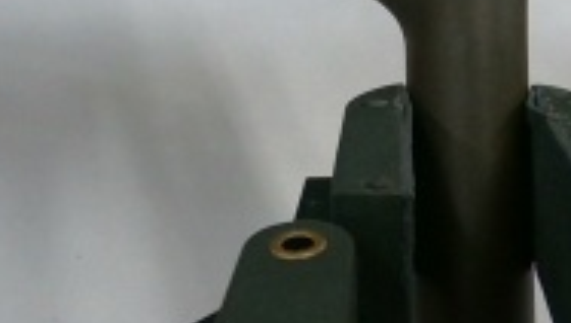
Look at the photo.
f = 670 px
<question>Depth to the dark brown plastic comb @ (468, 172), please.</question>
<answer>9.7cm.</answer>
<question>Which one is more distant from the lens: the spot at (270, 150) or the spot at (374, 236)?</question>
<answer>The spot at (270, 150).</answer>
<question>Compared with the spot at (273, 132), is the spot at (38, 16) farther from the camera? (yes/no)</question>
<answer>Yes.</answer>
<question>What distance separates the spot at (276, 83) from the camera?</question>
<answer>28.9cm.</answer>
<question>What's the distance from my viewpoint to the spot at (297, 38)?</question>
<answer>31.6cm.</answer>
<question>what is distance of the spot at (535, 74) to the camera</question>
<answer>28.5cm.</answer>
